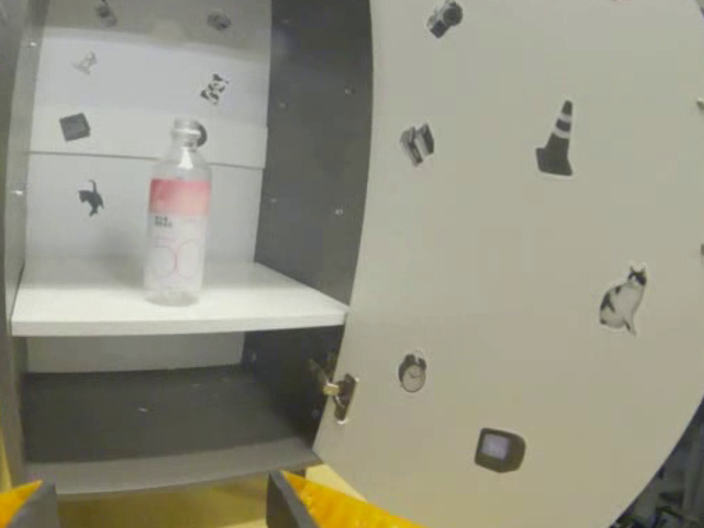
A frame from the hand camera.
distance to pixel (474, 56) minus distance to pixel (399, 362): -3 inches
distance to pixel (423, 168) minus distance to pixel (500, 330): 3 inches
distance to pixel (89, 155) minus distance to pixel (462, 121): 6 inches
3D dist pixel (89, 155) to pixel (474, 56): 20 inches
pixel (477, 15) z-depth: 13 inches
